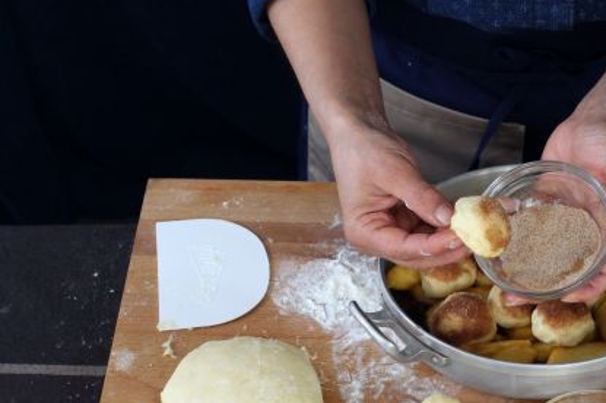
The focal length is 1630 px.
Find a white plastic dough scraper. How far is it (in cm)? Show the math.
Pixel: (208, 272)
Opposite edges: (158, 298), (262, 246)
Size in the image = sqrt((262 - 158)^2 + (298 - 246)^2) = 116 px
Real size ≈ 11.1 cm
Depth = focal length * real size / size in the image = 1630 * 11.1 / 116 = 156.0 cm
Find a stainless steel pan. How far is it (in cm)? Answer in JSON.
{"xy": [541, 374], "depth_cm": 137.7}
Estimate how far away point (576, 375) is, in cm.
139.0
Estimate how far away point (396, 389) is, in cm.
146.1
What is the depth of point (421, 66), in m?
1.669
